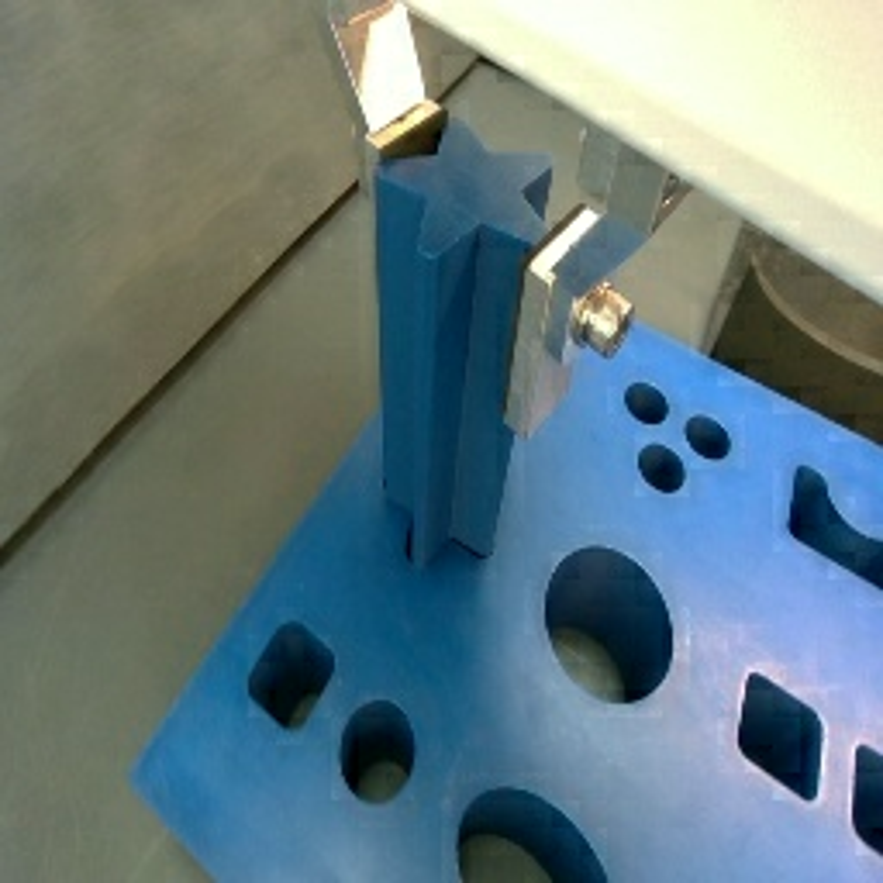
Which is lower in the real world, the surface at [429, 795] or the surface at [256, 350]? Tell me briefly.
The one that's lower is the surface at [256, 350].

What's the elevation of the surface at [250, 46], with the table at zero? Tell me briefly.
Measured up from the table, the surface at [250, 46] is at 2.9 inches.

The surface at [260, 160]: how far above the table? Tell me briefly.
Measured up from the table, the surface at [260, 160] is at 1.5 inches.

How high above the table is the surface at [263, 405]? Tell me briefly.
Relative to the table, the height of the surface at [263, 405] is 0.0 inches.

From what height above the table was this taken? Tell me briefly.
The lens's height over the table is 8.5 inches.

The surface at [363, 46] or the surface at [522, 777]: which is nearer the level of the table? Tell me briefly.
The one that's lower is the surface at [522, 777].

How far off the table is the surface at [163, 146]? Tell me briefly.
The surface at [163, 146] is 2.5 inches above the table.

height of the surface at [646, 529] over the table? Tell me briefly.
Relative to the table, the height of the surface at [646, 529] is 1.9 inches.

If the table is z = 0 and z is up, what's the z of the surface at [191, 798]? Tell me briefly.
Measured up from the table, the surface at [191, 798] is at 1.9 inches.

